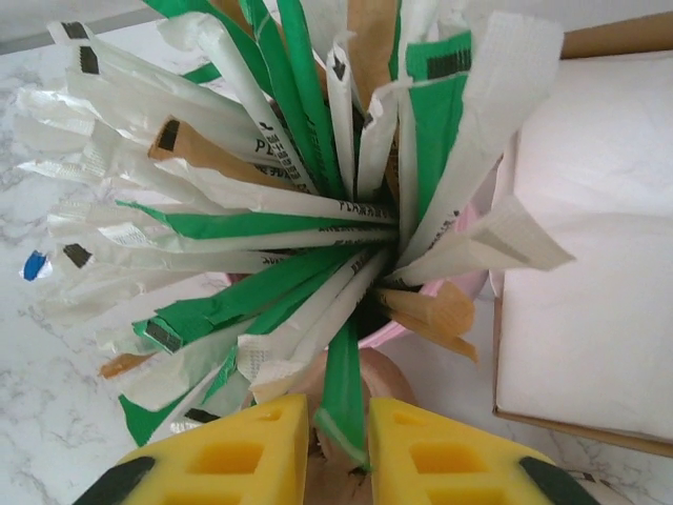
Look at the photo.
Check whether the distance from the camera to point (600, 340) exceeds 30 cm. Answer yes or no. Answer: no
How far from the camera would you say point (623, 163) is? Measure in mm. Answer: 217 mm
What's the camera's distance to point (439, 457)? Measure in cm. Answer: 7.1 cm
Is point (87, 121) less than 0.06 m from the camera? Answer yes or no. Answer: no
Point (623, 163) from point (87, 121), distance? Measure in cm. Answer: 24.5 cm
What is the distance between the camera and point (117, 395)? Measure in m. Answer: 0.400 m
